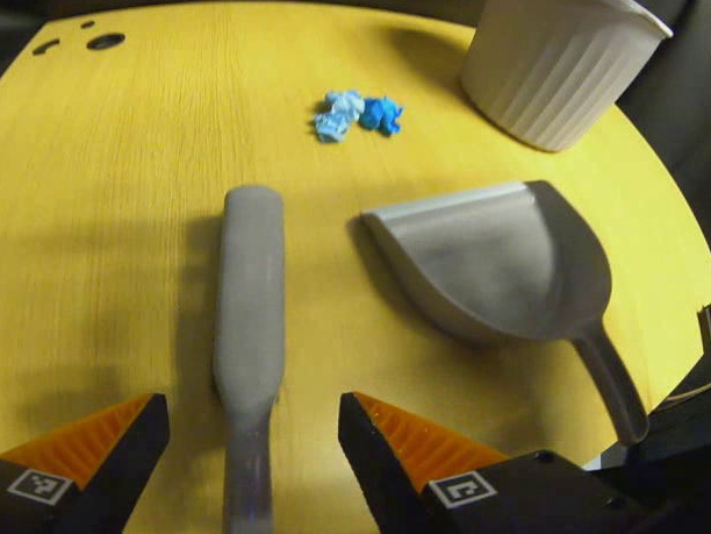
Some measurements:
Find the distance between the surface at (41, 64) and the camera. around 26.6 cm
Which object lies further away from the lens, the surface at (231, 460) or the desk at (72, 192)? the desk at (72, 192)
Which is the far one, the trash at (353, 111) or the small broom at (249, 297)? the trash
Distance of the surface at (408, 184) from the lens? around 31.5 cm
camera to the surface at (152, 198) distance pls around 23.7 cm
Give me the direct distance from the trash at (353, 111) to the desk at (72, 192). around 25.7 cm
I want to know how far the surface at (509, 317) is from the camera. around 27.3 cm
